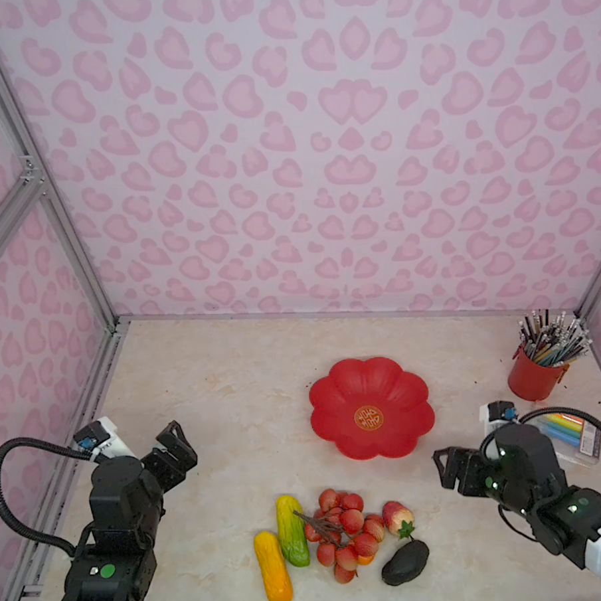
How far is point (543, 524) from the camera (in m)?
0.592
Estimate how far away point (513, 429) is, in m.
0.663
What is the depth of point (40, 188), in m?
0.931
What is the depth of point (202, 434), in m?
1.030
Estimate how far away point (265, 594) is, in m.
0.805
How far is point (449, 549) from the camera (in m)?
0.870
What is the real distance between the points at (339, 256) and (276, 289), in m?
0.181
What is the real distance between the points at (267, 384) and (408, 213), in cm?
47.9
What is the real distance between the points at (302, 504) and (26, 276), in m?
0.680
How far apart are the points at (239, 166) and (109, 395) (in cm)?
56.1
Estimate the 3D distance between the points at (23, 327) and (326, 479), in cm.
64.9
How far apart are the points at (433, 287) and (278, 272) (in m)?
0.379
